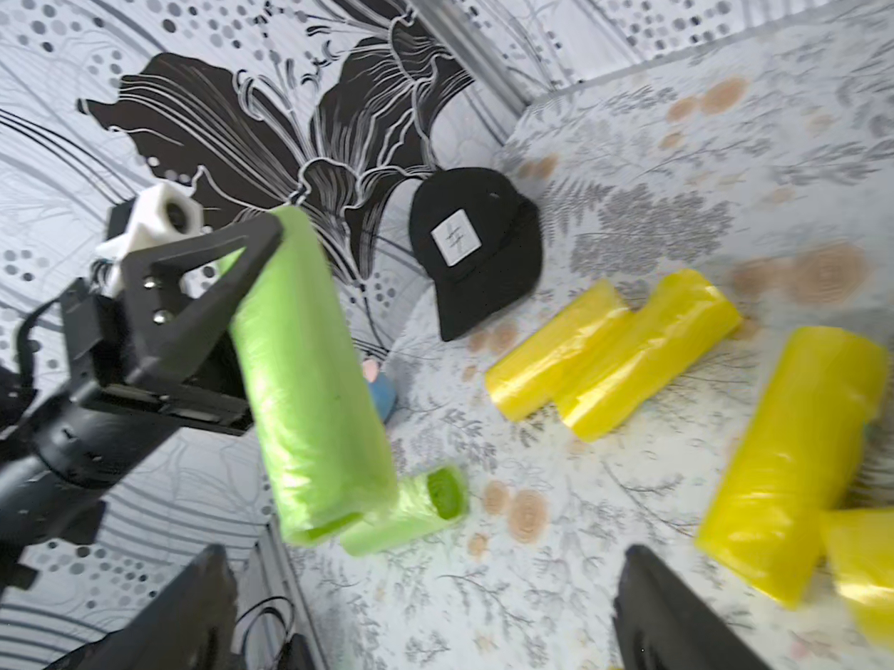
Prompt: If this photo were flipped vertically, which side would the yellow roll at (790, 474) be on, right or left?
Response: right

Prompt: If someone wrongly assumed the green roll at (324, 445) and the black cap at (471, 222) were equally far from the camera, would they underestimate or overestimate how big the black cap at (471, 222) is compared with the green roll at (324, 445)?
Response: underestimate

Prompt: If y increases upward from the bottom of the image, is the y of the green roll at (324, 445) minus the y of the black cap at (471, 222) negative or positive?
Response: negative

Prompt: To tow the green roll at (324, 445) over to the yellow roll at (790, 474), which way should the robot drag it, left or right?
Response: right

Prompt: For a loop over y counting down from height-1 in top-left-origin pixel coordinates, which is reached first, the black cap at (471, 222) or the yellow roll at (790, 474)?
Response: the yellow roll

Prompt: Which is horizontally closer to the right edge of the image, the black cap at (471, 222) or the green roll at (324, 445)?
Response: the black cap

